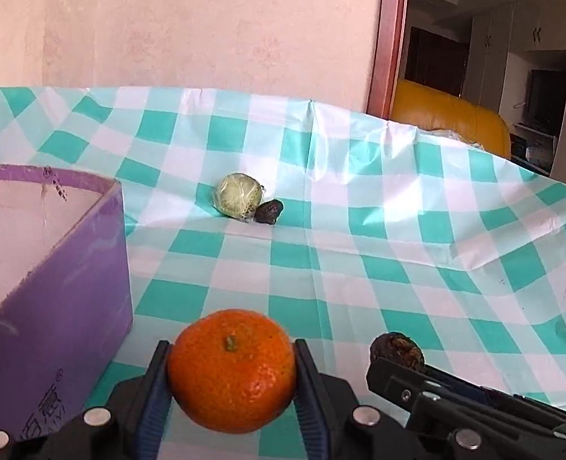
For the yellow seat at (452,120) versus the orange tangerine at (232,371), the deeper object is the yellow seat.
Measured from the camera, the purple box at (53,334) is 5in away.
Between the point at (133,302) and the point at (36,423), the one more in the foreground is the point at (36,423).
